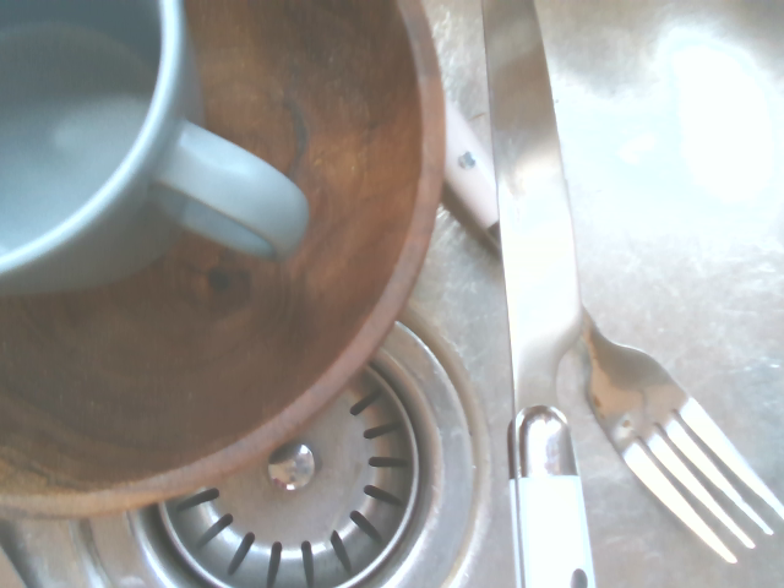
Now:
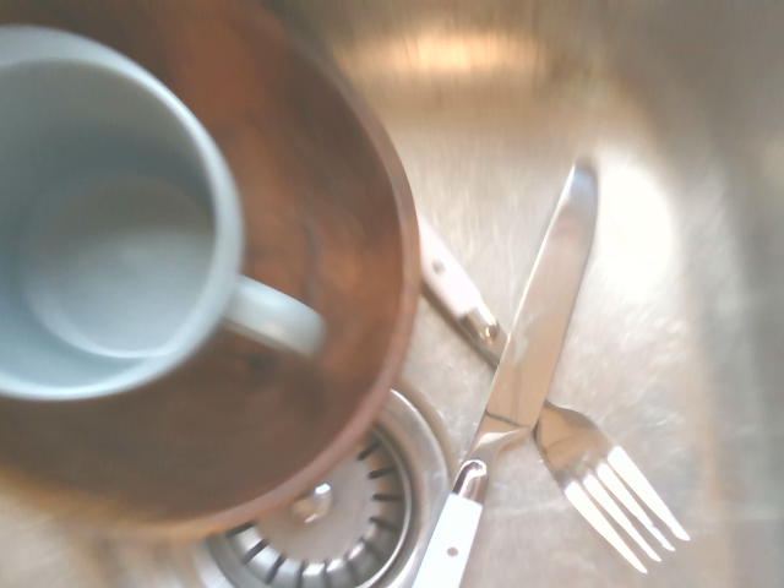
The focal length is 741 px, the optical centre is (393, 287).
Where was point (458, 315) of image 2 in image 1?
[488, 224]
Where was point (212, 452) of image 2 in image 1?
[158, 397]
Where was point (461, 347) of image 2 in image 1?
[488, 268]
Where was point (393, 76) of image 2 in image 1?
out of view
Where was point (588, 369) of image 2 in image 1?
[654, 299]
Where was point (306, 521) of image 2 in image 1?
[286, 490]
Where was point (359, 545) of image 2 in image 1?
[351, 523]
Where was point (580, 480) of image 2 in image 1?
[643, 442]
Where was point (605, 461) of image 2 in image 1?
[677, 417]
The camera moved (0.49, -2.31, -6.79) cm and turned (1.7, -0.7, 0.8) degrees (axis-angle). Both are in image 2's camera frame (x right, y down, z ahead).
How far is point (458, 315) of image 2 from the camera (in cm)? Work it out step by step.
Same point in image 1: (488, 224)
Lens distortion: small
Without the rotation = (488, 224) rotated by (-1.7, 0.7, -0.8) degrees = (496, 245)
Shift in y = 245 - 315 = -70 px
Pixels from centre = 245 - 287 = -42 px
Depth = (focal length * move down - pixels from centre * move ahead) / shift = (741 * (-2.31) - (-42) * (-6.79)) / (-70) = (-1711.71 - 285.18) / (-70) = -1996.89 / (-70) = 28.5 cm
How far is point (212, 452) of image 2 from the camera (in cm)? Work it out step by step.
Same point in image 1: (158, 397)
Lens distortion: small
Without the rotation = (158, 397) rotated by (-1.7, 0.7, -0.8) degrees = (169, 422)
Shift in x = 169 - 212 = -43 px
Pixels from centre = 169 - 393 = -224 px
Depth = (focal length * move right - pixels from centre * move ahead) / shift = (741 * 0.49 - (-224) * (-6.79)) / (-43) = (363.09 - 1520.96) / (-43) = -1157.87 / (-43) = 26.9 cm
